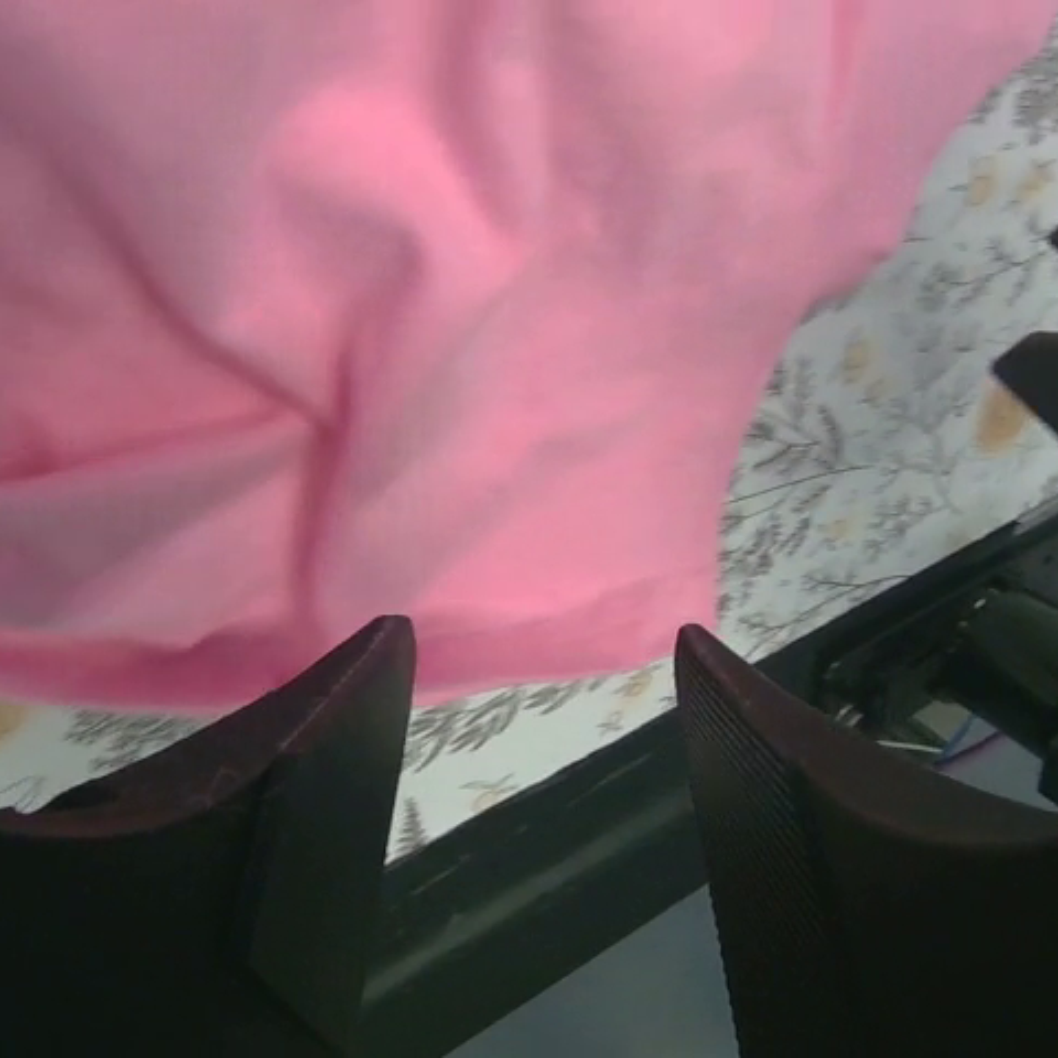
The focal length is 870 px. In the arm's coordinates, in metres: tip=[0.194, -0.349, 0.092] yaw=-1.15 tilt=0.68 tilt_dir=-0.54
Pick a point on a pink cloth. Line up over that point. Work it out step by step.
Pink cloth: at (285, 320)
Where the gripper would land: (376, 495)
Offset right in the picture ≈ -0.018 m
Offset up in the picture ≈ 0.044 m
Picture right, in the arm's axes = (cos(yaw), sin(yaw)) = (cos(-1.15), sin(-1.15)) = (0.408, -0.913)
Picture up, in the arm's axes = (-sin(yaw), cos(yaw)) = (0.913, 0.408)
Move = offset right * picture right + offset up * picture up = -0.018 * (0.408, -0.913) + 0.044 * (0.913, 0.408) = (0.033, 0.034) m
Goal = tip + move = (0.194, -0.349) + (0.033, 0.034) = (0.227, -0.315) m
Length of the move = sqrt(0.033^2 + 0.034^2) = 0.047 m
Lined up before the move (within 0.02 m)? 0.047 >= 0.02, so no
